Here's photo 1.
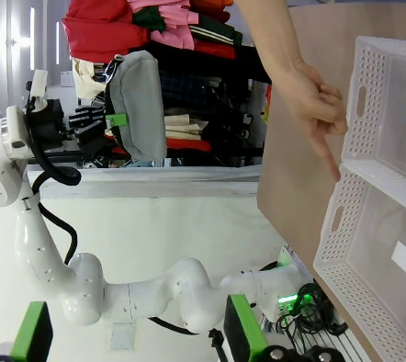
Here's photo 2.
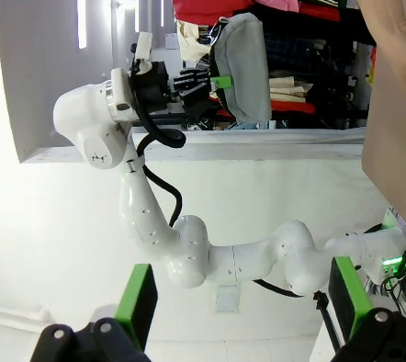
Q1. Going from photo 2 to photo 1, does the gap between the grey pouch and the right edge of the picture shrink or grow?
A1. Grow

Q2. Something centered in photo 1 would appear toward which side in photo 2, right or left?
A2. Right

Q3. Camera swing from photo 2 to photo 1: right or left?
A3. Right

